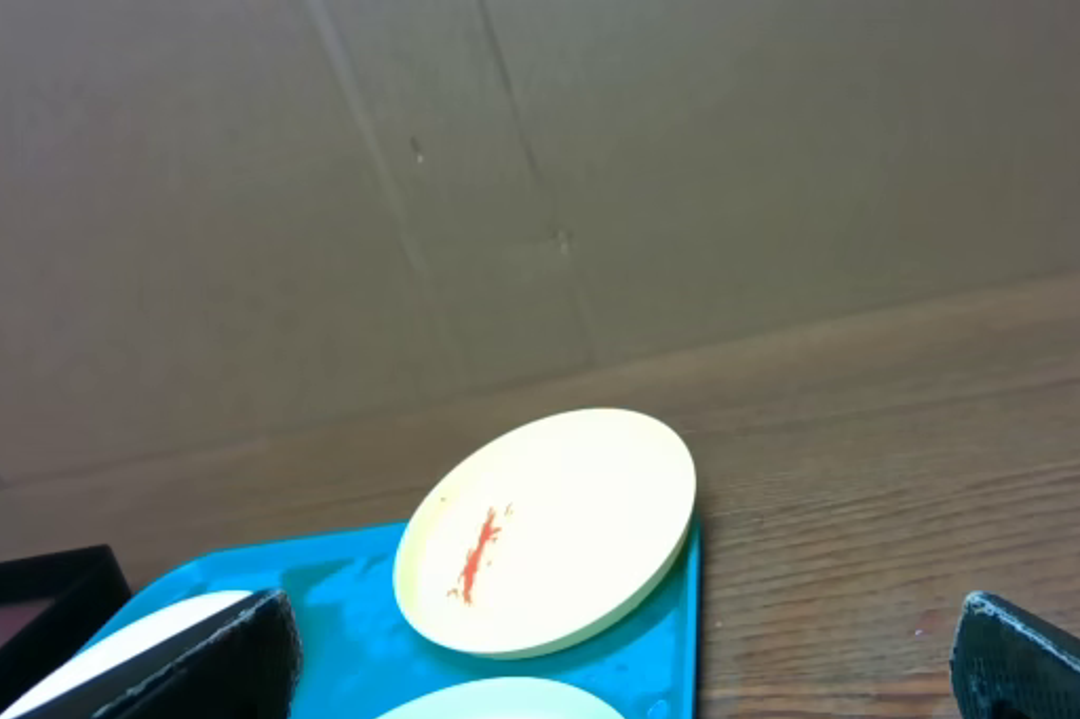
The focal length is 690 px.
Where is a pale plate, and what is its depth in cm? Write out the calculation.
Location: (541, 540)
Opposite edges: (401, 609), (691, 463)
Size in pixels = sqrt((691 - 401)^2 + (609 - 463)^2) = 325 px
Actual size ≈ 18.2 cm
Depth = focal length * actual size / size in pixels = 690 * 18.2 / 325 = 38.6 cm
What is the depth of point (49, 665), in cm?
44.5
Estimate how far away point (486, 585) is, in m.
0.40
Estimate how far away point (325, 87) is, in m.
0.59
